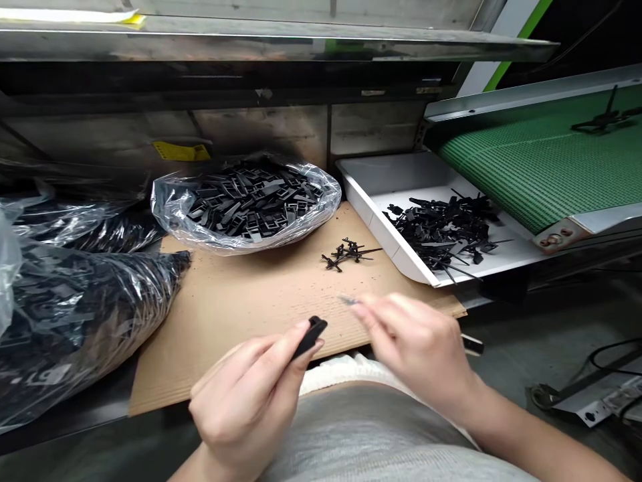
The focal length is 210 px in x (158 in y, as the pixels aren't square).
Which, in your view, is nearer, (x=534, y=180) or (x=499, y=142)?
(x=534, y=180)

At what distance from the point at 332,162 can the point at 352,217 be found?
20.2 cm

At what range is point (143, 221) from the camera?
0.494 metres

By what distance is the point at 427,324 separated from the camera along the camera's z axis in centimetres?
14.6

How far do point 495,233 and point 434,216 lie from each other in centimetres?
26.7

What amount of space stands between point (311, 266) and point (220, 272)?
18.6cm

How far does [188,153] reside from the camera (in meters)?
0.434

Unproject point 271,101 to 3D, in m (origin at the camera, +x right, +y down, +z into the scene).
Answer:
(-0.092, -0.348, 0.404)

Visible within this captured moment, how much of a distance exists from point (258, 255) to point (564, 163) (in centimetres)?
61.4

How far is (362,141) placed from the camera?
0.537m

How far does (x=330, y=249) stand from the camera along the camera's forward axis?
47.9 centimetres

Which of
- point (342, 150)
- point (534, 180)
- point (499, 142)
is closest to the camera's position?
point (534, 180)

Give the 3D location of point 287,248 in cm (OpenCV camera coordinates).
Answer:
(-7.5, 2.3, 49.0)

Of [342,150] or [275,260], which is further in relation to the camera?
[342,150]

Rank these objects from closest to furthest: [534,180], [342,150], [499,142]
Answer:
[534,180]
[499,142]
[342,150]

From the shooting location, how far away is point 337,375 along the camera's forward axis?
0.290 metres

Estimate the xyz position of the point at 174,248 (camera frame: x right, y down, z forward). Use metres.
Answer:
(-0.321, 0.021, 0.488)

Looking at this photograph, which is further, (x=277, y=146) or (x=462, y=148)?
(x=277, y=146)

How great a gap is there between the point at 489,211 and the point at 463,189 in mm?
164

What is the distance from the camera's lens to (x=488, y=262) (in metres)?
0.413

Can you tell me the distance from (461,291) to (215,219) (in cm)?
49.5

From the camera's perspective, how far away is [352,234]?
0.515 meters

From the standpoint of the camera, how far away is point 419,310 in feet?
0.524
